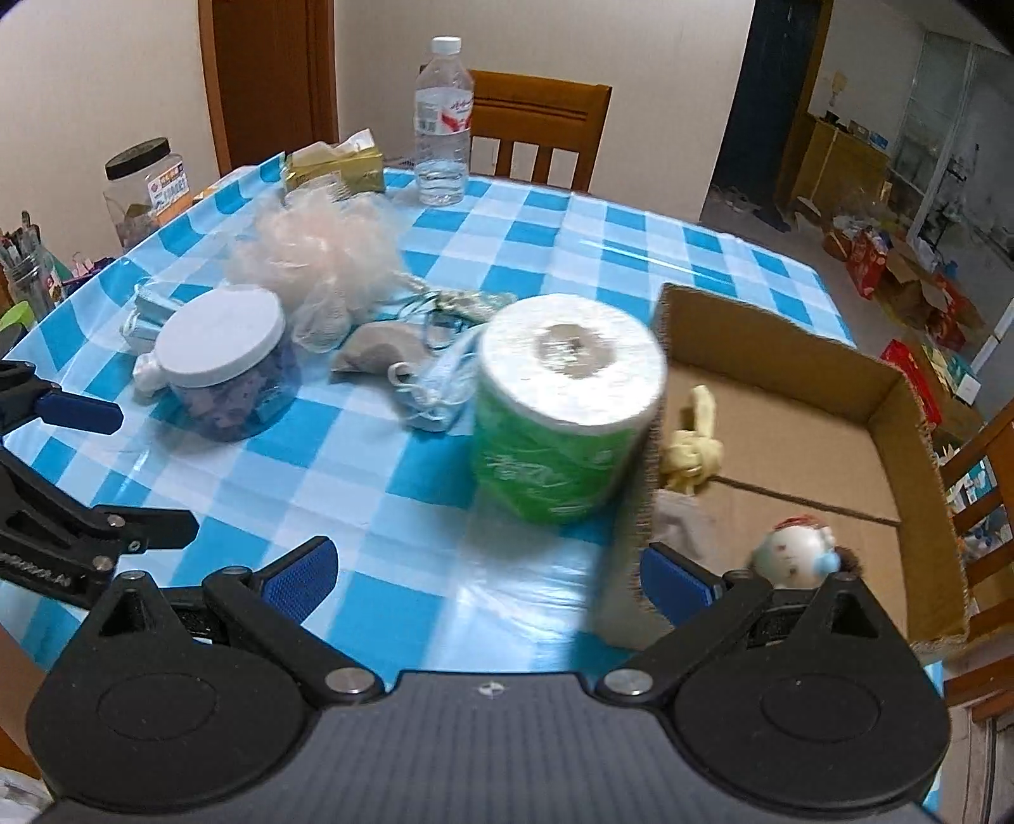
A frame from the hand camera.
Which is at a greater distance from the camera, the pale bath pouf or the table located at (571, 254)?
The table.
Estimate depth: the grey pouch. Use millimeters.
337 millimetres.
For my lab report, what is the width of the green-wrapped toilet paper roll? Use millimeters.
91 millimetres.
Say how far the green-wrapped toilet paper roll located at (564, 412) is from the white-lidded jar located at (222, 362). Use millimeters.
211 millimetres.
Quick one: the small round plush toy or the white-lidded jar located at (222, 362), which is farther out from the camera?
The white-lidded jar.
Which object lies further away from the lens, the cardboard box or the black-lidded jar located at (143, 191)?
The black-lidded jar.
